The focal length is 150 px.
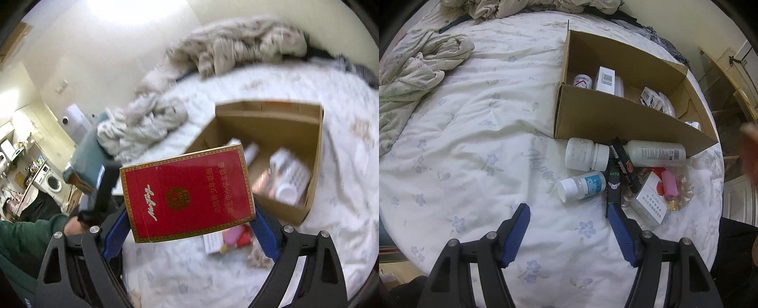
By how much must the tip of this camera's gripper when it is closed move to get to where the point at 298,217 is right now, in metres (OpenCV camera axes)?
(0.151, 0.048, 0.022)

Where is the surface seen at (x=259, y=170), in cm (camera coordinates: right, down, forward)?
(16.1, 3.1, 31.5)

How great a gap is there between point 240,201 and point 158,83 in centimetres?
144.7

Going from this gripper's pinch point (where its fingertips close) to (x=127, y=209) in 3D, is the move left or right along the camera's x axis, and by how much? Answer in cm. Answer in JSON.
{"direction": "left", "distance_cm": 4.5}

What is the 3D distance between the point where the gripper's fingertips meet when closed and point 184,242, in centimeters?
20.4

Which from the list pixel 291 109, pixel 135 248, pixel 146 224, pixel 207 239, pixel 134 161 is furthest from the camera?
pixel 134 161

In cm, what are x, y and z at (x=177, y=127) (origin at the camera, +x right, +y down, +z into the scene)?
(-5.7, -13.8, 65.4)

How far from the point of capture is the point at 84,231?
157 millimetres

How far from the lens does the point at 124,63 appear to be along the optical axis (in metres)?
1.196

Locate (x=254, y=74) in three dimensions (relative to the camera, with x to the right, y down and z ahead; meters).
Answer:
(0.392, -0.507, 0.717)

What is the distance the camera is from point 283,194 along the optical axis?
180 mm

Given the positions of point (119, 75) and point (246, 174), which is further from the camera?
point (119, 75)

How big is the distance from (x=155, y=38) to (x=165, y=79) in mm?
550

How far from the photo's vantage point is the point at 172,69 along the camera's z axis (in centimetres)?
132.7

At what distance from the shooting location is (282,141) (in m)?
0.288

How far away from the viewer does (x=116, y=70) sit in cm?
120.3

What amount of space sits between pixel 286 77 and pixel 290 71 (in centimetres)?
9.9

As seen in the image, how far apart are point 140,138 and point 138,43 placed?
1.293 metres

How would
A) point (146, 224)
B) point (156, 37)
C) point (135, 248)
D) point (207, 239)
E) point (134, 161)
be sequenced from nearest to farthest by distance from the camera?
point (146, 224) → point (207, 239) → point (135, 248) → point (134, 161) → point (156, 37)

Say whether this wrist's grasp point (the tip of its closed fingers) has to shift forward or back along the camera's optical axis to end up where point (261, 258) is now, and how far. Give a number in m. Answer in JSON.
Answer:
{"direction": "forward", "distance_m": 0.036}

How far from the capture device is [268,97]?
488mm

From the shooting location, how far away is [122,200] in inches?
11.44

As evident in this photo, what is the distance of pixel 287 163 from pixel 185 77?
142.5cm

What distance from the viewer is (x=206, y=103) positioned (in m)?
0.691

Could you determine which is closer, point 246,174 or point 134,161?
point 246,174

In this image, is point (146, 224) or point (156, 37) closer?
point (146, 224)

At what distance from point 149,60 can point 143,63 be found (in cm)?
7.1
